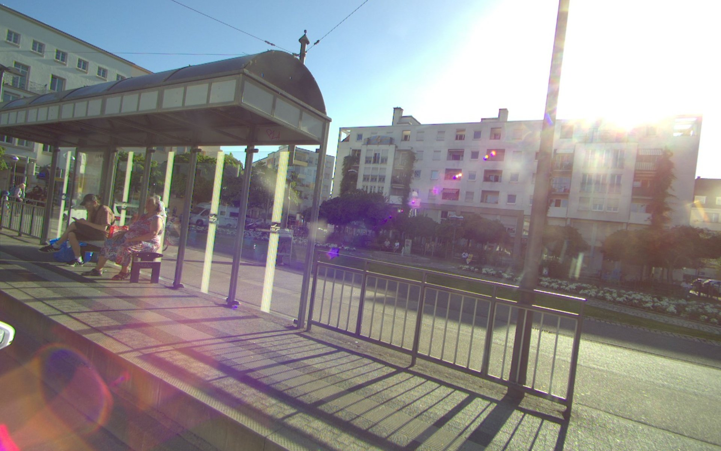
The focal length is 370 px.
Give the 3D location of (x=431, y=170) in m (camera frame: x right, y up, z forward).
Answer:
(10.39, 9.33, 55.41)

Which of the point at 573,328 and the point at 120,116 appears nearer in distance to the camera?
the point at 120,116

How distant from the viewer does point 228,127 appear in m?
5.54

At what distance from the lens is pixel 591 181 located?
145 ft

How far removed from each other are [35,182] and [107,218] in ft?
148

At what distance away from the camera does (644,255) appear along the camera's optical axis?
3125 centimetres

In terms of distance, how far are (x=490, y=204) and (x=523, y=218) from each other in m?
4.56

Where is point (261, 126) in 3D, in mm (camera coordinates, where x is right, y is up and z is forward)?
(-1406, 1465, 5177)

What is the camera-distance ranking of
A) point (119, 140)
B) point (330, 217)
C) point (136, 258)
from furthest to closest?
point (330, 217), point (119, 140), point (136, 258)

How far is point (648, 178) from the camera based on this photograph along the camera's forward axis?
43.3 meters

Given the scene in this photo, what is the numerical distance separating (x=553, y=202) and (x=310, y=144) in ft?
182

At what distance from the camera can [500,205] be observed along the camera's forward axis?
5006cm

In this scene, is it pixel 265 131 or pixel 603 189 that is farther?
pixel 603 189

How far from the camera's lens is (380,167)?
59.1 metres

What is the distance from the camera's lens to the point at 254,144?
5.16 m

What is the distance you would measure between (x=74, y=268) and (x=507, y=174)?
50682 millimetres

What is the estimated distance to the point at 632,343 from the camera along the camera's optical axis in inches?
308

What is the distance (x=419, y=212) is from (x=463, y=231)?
2270cm

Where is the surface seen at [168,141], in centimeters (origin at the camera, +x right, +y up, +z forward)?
(-334, 156, 636)

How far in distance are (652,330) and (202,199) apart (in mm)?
44638

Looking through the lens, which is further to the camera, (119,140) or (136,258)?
(119,140)

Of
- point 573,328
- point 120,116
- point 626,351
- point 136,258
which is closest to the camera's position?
point 120,116

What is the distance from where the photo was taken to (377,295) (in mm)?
9564
